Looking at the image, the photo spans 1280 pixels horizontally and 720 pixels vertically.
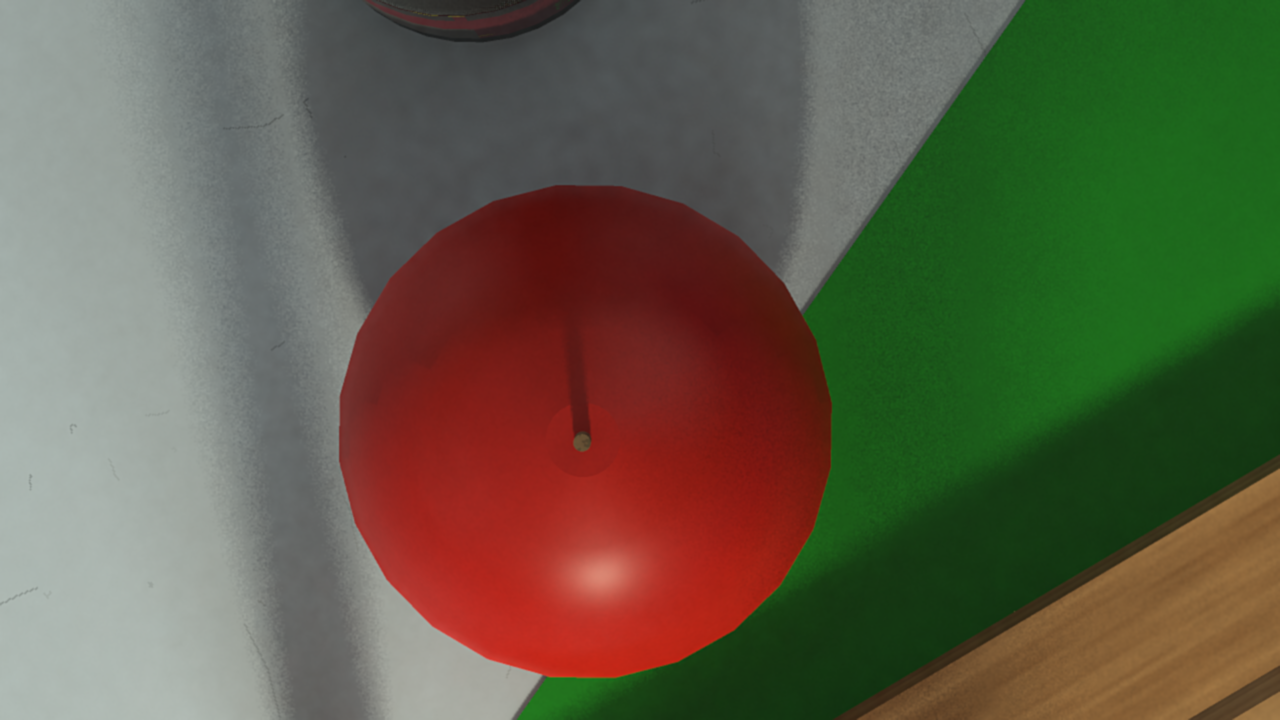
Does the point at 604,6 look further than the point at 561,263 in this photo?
Yes

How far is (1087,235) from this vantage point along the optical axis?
2.339ft

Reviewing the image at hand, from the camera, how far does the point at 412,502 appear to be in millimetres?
653

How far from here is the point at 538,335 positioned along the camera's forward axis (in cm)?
64.6

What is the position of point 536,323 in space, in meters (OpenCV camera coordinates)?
(-0.015, -0.005, 0.646)

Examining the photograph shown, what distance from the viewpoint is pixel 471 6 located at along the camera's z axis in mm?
620

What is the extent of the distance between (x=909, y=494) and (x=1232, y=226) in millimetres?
68

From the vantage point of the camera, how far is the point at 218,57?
0.713 m

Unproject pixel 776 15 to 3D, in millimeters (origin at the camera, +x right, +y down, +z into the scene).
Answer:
(22, -56, 713)

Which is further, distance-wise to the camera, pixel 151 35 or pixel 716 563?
pixel 151 35

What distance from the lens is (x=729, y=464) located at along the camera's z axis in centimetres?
64.9

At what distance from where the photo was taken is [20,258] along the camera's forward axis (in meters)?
0.714

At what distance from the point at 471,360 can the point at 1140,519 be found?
12.8 cm

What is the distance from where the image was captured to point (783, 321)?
663 mm

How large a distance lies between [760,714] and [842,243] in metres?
0.077

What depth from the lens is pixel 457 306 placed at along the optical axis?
0.652 metres

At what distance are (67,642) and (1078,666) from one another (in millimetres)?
163

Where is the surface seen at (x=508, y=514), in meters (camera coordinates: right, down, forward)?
(-0.019, 0.023, 0.646)

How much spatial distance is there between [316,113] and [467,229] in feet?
0.192

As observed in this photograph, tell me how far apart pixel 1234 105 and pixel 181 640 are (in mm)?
191

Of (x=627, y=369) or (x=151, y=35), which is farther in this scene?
(x=151, y=35)
